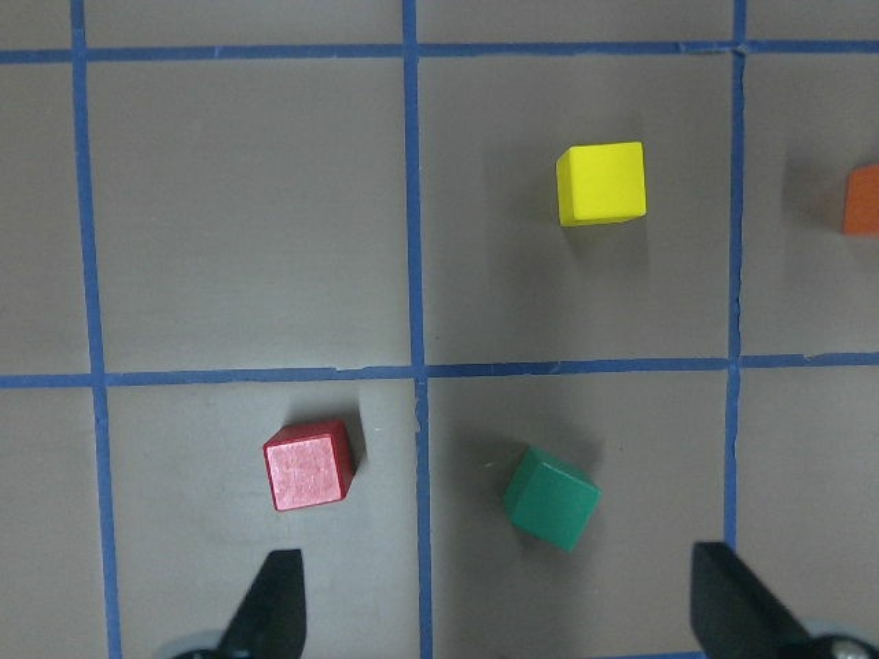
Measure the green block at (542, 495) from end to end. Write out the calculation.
Actual size ≈ 6.0 cm
Edge pixels: (511, 480), (588, 518)
Size in pixels = sqrt((588 - 511)^2 + (518 - 480)^2) = 86 px
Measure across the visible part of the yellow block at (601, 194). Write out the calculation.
Actual size ≈ 5.2 cm
Edge pixels: (598, 144), (604, 222)
Size in pixels = sqrt((604 - 598)^2 + (222 - 144)^2) = 78 px
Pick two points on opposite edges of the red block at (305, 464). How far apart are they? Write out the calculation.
Actual size ≈ 6.0 cm
Edge pixels: (268, 471), (351, 456)
Size in pixels = sqrt((351 - 268)^2 + (471 - 456)^2) = 84 px
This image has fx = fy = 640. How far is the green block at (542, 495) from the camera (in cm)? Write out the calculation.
Distance = focal length * actual size / size in pixels = 640 * 6.0 / 86 = 44.7 cm
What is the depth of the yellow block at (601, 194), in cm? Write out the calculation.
Distance = focal length * actual size / size in pixels = 640 * 5.2 / 78 = 42.7 cm
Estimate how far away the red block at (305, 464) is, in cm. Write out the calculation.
Distance = focal length * actual size / size in pixels = 640 * 6.0 / 84 = 45.7 cm
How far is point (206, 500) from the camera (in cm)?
48.7
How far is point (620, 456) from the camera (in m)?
0.495
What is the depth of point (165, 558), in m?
0.489
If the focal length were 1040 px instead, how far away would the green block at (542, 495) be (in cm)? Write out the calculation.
Distance = focal length * actual size / size in pixels = 1040 * 6.0 / 86 = 72.6 cm
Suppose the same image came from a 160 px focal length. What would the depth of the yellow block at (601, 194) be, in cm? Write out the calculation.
Distance = focal length * actual size / size in pixels = 160 * 5.2 / 78 = 10.7 cm
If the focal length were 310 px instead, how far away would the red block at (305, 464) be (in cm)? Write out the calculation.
Distance = focal length * actual size / size in pixels = 310 * 6.0 / 84 = 22.1 cm
